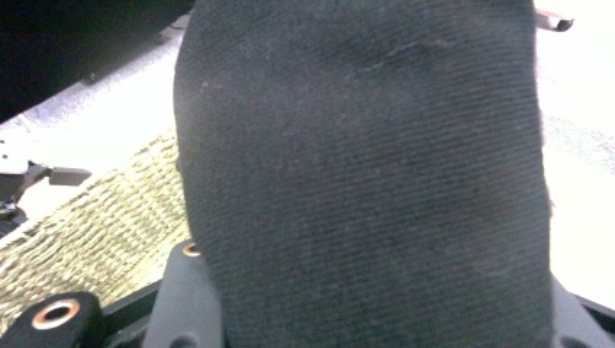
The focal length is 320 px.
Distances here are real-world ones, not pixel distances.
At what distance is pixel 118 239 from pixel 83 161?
3.777 feet

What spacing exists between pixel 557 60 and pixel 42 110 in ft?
7.904

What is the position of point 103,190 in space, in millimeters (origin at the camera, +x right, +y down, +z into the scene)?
(-167, 14, 257)

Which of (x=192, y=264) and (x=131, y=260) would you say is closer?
(x=192, y=264)

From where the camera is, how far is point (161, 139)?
28.0 centimetres

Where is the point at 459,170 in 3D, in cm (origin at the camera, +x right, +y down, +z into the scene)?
(2.7, -0.1, 5.5)

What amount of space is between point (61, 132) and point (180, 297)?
1.619m

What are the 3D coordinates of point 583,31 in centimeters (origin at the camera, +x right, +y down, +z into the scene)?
(144.0, -74.2, 163.3)

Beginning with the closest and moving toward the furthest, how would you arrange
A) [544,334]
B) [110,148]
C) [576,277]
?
[544,334] → [576,277] → [110,148]

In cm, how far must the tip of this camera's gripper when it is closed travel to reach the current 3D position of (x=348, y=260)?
5.7

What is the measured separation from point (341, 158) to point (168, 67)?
174.8cm

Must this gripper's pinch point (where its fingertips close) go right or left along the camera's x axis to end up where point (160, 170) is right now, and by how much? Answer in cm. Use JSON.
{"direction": "left", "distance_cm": 14.7}

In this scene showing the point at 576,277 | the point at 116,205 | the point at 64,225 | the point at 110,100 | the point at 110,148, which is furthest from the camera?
the point at 110,100

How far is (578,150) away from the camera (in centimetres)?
118.3

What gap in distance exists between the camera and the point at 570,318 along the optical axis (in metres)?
0.056

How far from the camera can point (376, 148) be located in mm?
57

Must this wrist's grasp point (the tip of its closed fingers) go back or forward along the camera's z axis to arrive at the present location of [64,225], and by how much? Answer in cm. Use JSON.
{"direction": "forward", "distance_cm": 13.3}

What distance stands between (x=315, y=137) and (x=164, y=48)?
190.2 cm

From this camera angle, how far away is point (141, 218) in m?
0.306

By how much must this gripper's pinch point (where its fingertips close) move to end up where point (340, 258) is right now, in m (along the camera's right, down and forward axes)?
(-0.003, 0.009, -0.056)

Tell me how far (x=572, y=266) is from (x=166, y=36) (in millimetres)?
1894

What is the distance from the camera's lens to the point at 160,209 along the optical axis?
321mm

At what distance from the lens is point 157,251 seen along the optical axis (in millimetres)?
333

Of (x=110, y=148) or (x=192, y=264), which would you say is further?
(x=110, y=148)

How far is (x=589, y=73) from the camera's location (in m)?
1.439

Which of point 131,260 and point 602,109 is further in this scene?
point 602,109

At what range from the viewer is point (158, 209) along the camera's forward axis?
1.048 ft
